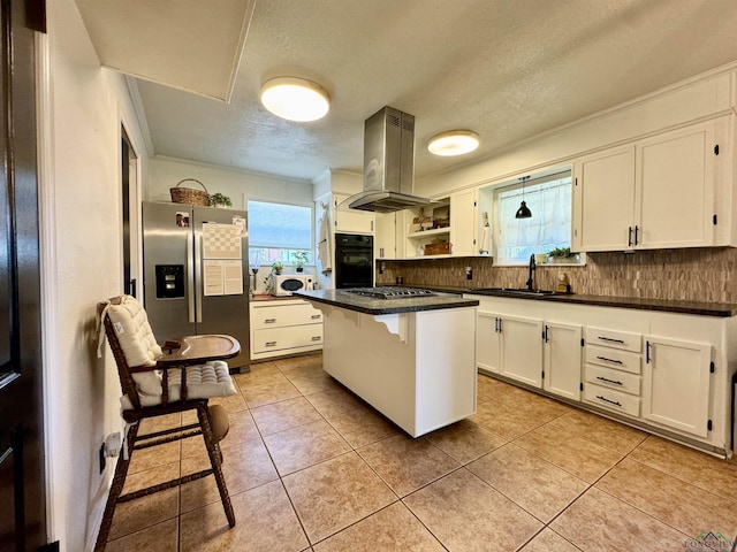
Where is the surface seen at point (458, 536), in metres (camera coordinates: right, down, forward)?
(0.40, 1.16, 1.32)

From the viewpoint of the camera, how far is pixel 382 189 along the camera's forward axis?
2.64 metres

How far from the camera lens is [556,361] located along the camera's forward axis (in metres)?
2.61

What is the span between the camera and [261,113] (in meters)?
2.64

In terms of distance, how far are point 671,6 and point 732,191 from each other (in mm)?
1309

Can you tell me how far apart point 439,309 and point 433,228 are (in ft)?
8.90

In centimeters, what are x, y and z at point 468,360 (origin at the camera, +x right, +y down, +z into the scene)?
(74, 62, 219)

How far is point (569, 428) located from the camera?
2205mm

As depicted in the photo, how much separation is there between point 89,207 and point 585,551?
2.61m

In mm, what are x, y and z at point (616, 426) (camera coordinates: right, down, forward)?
(1879, 1138, 2242)

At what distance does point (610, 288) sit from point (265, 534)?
3276 mm

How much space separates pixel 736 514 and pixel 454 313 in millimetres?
1615

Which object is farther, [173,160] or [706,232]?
[173,160]

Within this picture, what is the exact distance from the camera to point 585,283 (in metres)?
2.96

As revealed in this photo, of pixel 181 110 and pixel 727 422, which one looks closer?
pixel 727 422

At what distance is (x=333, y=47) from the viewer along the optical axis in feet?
6.15

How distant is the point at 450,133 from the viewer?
290 centimetres

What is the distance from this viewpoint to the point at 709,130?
6.81 ft

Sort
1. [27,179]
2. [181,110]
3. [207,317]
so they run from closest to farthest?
1. [27,179]
2. [181,110]
3. [207,317]

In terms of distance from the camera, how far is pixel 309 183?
469cm

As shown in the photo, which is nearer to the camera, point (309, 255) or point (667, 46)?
point (667, 46)

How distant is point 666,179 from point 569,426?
202 centimetres

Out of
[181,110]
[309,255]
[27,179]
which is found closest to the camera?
[27,179]
